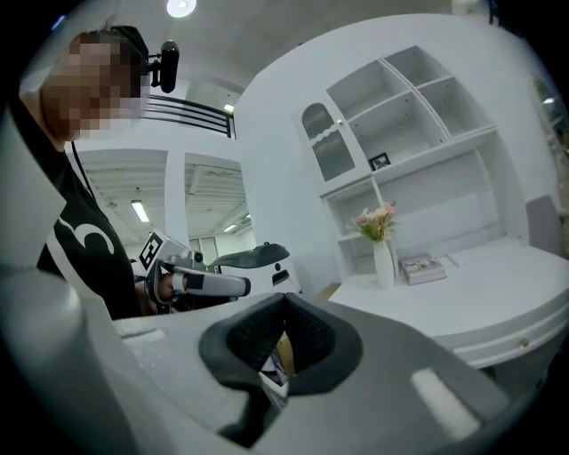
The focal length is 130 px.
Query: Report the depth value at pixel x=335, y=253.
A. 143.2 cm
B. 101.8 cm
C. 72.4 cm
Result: C.
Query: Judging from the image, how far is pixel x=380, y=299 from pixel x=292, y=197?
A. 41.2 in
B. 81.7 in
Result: A.
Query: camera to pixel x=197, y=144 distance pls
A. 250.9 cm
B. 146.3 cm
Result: B.
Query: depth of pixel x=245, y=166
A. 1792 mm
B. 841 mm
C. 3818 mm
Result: A.
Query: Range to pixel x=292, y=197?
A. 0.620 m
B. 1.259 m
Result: B.
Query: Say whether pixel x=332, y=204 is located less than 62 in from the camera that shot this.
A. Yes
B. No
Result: A.
